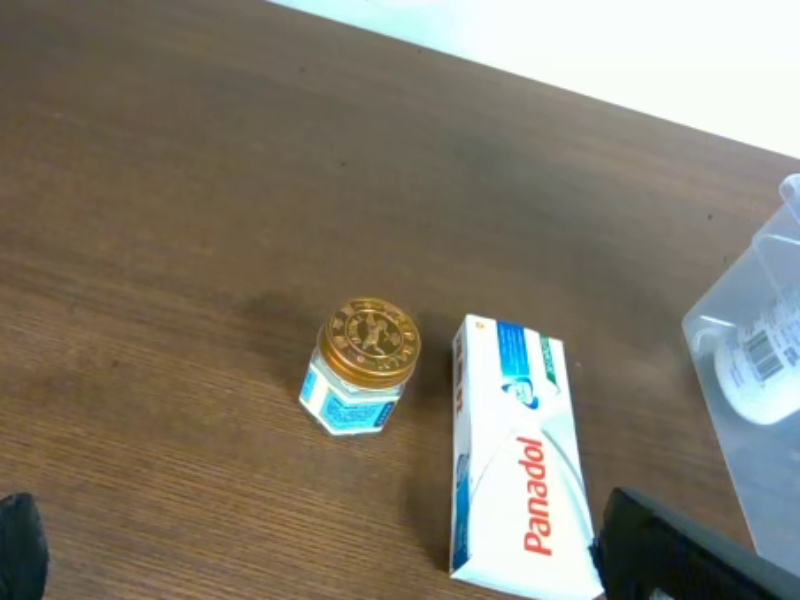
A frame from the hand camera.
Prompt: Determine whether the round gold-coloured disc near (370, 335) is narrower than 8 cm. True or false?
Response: true

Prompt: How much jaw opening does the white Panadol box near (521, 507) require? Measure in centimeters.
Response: 5.0

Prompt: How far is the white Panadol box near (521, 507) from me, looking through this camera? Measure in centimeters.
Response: 21.7

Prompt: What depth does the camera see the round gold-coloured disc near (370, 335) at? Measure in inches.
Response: 8.8

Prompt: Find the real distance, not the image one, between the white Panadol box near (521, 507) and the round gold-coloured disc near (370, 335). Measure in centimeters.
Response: 8.6

